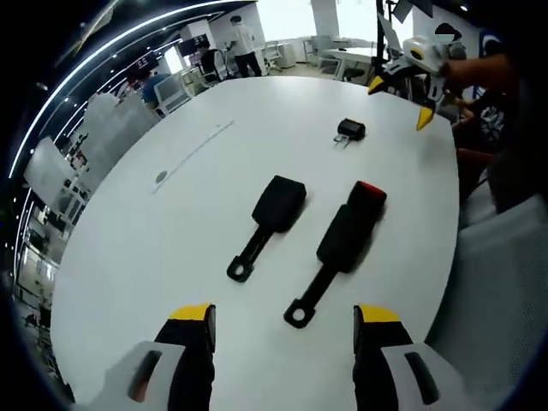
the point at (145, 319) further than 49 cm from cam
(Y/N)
N
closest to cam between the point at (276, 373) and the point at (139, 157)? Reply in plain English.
The nearer one is the point at (276, 373).
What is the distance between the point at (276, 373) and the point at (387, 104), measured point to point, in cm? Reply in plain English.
Straight line: 68.9 cm.
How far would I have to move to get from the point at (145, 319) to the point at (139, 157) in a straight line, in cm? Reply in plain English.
Around 59.5 cm, point to point.
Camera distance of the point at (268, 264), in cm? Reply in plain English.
23.5 cm from the camera.
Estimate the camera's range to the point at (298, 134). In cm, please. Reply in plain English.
36.5 cm from the camera.
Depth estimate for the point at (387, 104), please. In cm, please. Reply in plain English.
41.4 cm or so.
